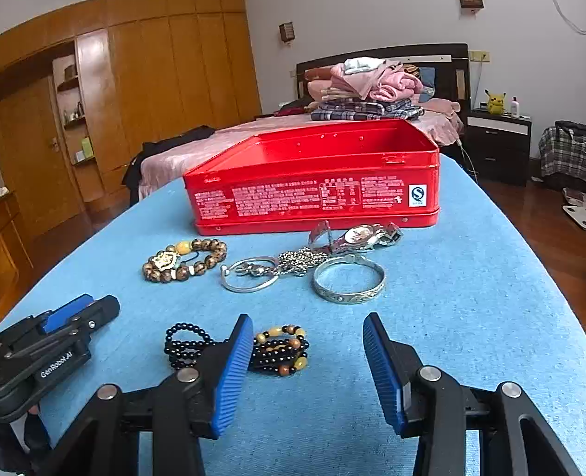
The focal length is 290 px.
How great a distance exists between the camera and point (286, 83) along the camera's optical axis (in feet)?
10.568

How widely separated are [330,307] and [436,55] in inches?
99.31

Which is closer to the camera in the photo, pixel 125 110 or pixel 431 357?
pixel 431 357

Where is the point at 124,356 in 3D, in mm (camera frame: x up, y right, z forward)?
(-77, -113, 154)

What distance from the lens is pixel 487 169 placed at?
1618 mm

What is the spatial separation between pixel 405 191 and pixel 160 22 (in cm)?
372.9

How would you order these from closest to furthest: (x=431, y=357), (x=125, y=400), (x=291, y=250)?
(x=125, y=400), (x=431, y=357), (x=291, y=250)

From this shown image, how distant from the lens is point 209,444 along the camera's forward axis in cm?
10.0

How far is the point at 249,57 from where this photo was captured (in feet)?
11.042

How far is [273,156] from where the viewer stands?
467 mm

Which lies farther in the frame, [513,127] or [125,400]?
[513,127]

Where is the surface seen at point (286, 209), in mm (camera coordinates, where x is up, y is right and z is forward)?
(26, -6, 256)

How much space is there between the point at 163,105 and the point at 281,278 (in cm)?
341.3

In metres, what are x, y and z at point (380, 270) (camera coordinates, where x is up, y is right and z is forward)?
(-0.022, 0.060, 0.189)

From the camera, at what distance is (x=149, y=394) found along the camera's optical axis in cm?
6.6

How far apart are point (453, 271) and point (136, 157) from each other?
2.089m

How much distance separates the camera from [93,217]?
257.3cm

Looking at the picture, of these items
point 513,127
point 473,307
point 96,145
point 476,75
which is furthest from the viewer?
point 96,145

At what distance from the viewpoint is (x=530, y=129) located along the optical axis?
1264 mm

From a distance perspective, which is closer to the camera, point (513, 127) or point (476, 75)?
point (513, 127)

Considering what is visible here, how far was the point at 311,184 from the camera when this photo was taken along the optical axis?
0.239m

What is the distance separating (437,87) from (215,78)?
2.646 m

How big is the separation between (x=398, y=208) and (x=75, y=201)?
12.304 ft
